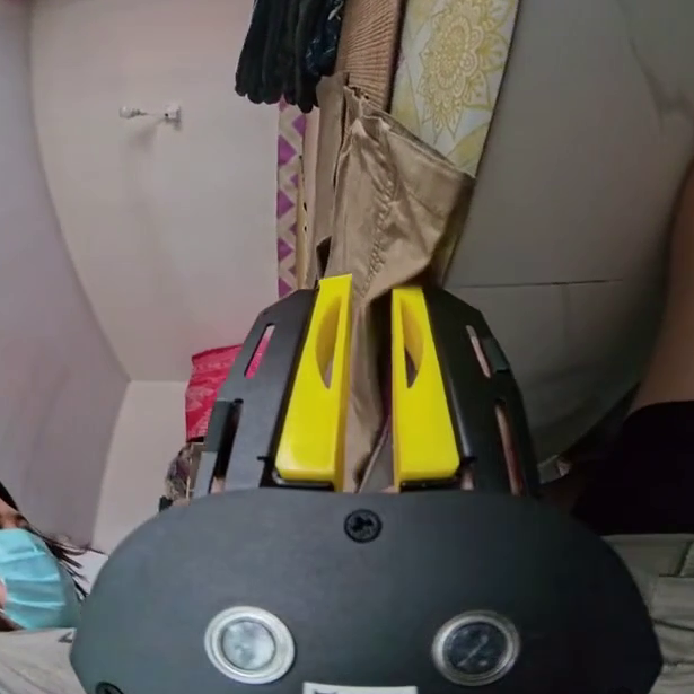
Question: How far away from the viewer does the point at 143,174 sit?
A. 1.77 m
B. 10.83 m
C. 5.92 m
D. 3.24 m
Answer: A

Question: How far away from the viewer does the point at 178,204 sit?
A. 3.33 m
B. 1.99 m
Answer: B

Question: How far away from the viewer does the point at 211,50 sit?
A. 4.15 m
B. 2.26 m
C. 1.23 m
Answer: C

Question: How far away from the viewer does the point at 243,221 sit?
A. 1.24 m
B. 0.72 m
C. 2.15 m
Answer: C

